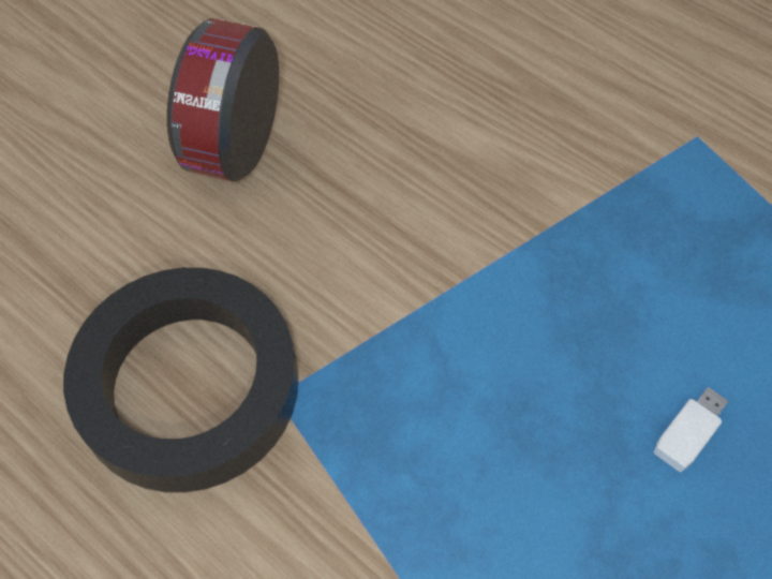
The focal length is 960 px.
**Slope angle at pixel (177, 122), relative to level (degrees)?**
59

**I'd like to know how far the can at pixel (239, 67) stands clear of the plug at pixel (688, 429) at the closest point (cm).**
26

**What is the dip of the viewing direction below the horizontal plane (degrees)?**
61

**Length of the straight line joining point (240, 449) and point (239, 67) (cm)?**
19

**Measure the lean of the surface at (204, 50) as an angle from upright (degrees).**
85

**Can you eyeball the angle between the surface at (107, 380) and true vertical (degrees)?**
0

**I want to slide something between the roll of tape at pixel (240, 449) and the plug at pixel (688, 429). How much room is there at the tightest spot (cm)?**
18

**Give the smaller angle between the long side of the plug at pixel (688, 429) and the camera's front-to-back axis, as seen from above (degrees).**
42

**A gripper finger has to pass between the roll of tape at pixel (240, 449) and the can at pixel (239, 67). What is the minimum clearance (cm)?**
5

